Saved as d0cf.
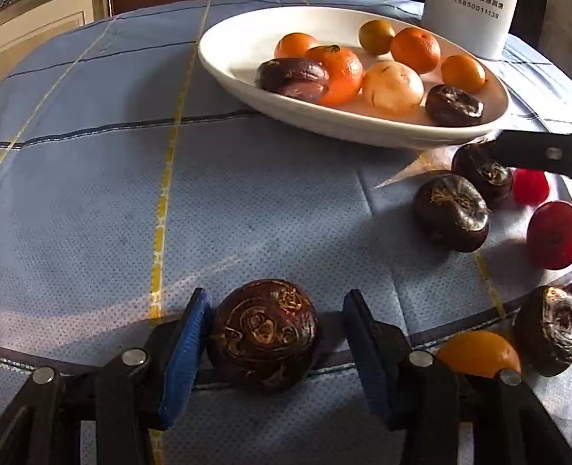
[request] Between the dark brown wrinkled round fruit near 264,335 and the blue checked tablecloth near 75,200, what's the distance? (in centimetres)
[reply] 14.1 cm
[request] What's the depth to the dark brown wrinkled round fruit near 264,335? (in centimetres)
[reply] 9.5 cm
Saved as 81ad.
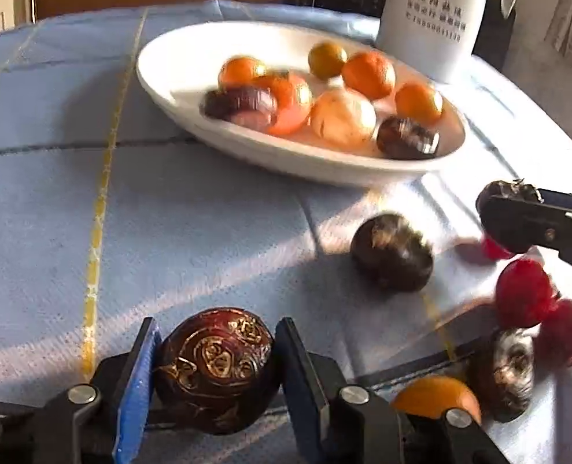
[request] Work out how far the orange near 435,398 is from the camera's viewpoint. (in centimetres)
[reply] 10.5 cm
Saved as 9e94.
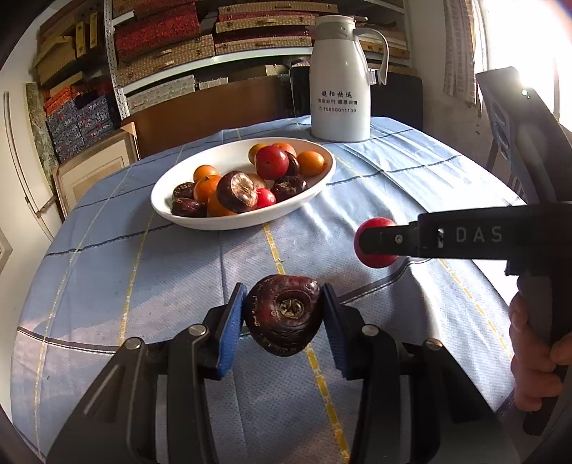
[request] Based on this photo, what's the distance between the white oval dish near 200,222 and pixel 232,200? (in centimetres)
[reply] 3.9 cm
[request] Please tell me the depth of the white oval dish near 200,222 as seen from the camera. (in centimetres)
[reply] 19.7 cm
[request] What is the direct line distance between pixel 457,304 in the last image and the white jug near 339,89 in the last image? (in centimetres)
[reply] 41.9 cm
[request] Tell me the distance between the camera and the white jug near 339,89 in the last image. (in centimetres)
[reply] 36.2 cm
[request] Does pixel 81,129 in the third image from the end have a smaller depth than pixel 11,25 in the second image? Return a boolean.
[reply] true
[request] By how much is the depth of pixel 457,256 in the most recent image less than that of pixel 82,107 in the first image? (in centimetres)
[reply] 15.1 cm
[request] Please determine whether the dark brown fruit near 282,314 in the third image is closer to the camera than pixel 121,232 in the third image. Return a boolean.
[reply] true
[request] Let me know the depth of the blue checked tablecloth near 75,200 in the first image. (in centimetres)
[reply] 15.7 cm
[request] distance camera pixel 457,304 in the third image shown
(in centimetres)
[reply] 13.8 cm
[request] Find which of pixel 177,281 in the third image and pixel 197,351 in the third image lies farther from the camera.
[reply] pixel 177,281 in the third image
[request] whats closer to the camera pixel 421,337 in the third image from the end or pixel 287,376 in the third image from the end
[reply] pixel 287,376 in the third image from the end
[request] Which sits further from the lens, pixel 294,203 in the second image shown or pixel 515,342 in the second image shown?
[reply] pixel 294,203 in the second image shown
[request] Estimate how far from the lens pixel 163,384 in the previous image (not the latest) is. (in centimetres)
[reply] 9.4 cm
